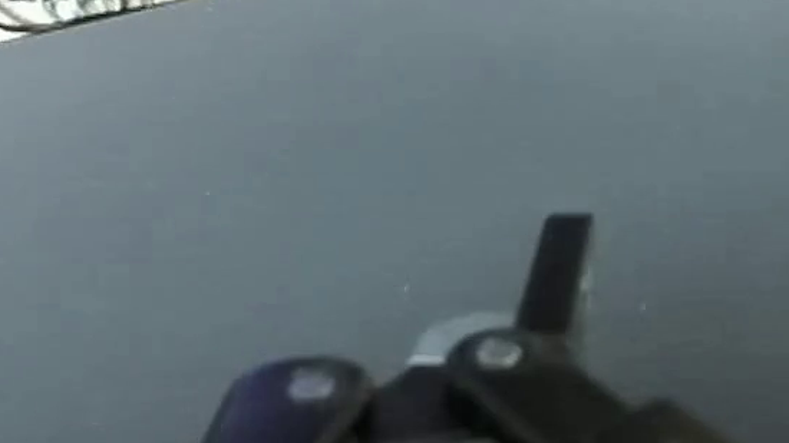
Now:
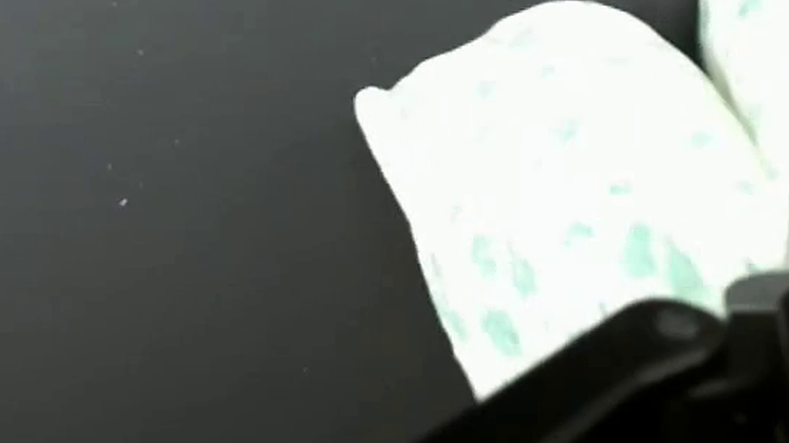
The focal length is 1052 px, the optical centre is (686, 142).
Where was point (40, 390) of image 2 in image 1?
out of view
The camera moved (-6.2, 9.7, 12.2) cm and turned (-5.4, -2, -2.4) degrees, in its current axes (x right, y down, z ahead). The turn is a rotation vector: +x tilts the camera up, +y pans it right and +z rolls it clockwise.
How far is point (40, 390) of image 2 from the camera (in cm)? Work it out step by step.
Same point in image 1: out of view, so can't triangulate
Depth ≈ 37.1 cm
